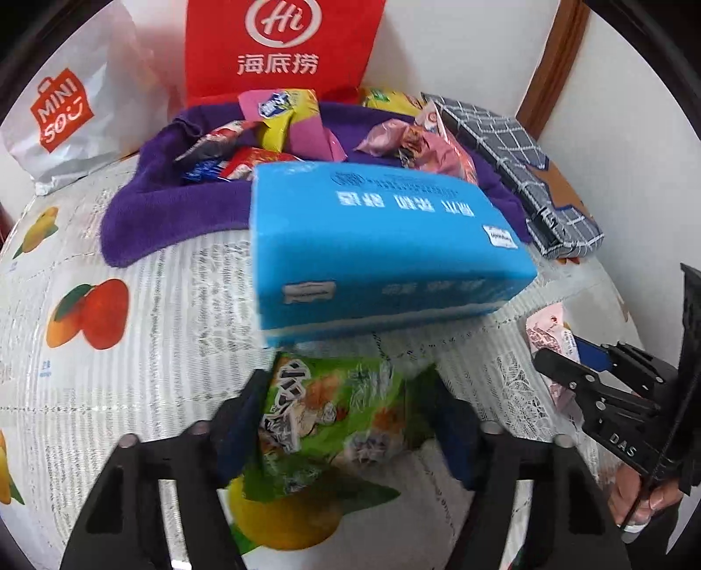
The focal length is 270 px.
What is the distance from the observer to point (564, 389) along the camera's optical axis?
13.5 cm

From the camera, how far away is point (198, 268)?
0.15 meters

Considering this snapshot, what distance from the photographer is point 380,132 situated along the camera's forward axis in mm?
235

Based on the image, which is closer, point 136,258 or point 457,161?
point 136,258

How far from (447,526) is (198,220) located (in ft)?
0.75

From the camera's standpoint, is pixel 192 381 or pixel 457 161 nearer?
pixel 192 381

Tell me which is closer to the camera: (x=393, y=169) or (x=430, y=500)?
(x=430, y=500)

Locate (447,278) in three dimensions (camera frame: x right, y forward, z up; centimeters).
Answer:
(4.4, 11.0, 1.1)

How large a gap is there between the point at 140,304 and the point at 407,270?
5.93 inches

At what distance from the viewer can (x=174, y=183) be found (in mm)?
159

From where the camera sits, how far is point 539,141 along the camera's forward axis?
17.55 inches

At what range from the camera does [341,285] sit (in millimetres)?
96

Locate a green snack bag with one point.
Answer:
[338,417]

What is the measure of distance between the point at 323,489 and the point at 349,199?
0.13 m

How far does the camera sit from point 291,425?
0.295 ft

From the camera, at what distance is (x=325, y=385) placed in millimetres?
97

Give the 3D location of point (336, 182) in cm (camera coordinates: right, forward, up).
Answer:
(-0.4, 12.0, 5.8)

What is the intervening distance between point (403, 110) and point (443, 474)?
0.42 metres
